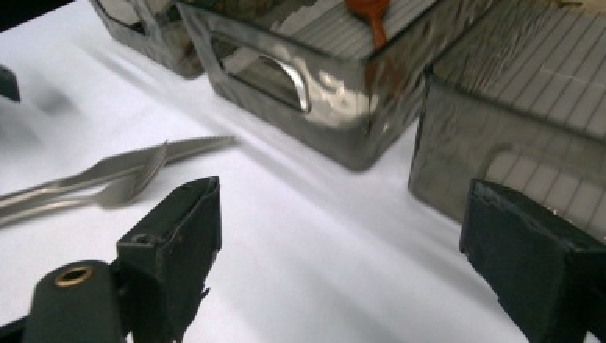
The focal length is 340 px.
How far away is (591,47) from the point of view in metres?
0.242

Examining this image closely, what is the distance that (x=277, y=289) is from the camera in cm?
16.5

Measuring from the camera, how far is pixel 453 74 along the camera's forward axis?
15.3 centimetres

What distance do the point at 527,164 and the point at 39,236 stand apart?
261 mm

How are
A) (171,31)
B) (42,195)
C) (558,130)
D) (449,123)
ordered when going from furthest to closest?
(171,31), (42,195), (449,123), (558,130)

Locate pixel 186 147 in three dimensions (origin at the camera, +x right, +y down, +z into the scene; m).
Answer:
(-0.078, -0.016, 0.229)

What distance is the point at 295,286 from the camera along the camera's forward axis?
0.539 feet

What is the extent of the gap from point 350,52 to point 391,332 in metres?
0.217

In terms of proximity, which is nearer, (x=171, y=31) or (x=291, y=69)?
(x=291, y=69)

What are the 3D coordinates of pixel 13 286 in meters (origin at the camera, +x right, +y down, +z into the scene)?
(-0.160, 0.064, 0.189)

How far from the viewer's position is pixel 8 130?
287 mm

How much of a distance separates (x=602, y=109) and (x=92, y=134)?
352 mm

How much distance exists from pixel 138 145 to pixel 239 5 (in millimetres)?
132

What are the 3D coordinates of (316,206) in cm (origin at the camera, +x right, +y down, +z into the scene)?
(0.8, 2.0, 19.1)

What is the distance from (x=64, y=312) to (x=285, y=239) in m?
0.133

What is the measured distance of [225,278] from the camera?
0.566 ft

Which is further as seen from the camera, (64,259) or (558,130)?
(64,259)

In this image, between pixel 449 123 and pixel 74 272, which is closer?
pixel 74 272

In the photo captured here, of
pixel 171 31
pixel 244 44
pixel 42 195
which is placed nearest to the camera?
pixel 244 44

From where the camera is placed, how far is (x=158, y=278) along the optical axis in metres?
0.063

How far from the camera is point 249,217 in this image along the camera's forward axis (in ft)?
0.636

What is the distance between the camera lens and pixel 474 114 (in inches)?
4.79

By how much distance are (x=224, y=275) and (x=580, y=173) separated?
0.509 ft
